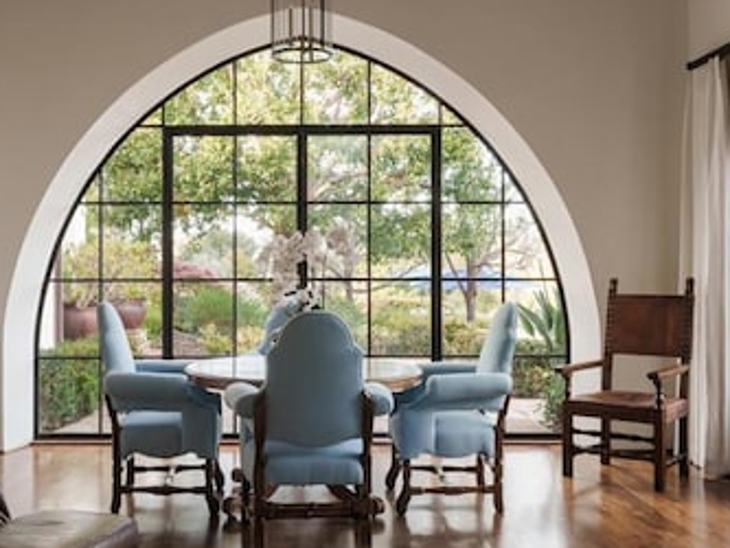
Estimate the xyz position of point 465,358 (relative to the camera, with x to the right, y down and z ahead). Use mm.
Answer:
(688, 579, 7678)

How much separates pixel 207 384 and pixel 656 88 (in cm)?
371

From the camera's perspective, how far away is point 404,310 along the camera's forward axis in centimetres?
771

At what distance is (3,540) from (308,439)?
5.06 feet

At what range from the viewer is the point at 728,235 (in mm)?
6321

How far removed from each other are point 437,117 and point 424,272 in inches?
42.9

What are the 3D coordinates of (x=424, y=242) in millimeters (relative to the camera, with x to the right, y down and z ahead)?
(406, -221, 7726)

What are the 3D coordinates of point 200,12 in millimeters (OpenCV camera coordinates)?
(-1037, -1652, 6909)

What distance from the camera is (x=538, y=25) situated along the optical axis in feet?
23.2

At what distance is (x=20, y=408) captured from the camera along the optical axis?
23.4 feet

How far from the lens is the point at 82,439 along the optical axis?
24.4ft

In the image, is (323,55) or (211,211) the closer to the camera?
(323,55)

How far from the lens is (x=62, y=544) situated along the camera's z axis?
319 cm

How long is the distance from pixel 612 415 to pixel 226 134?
10.7 feet

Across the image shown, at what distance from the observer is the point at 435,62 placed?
7.06 metres

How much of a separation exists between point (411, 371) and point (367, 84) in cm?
298

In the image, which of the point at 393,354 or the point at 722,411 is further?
the point at 393,354

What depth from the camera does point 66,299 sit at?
754 centimetres

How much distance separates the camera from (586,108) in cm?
709

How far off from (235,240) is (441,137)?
1603mm
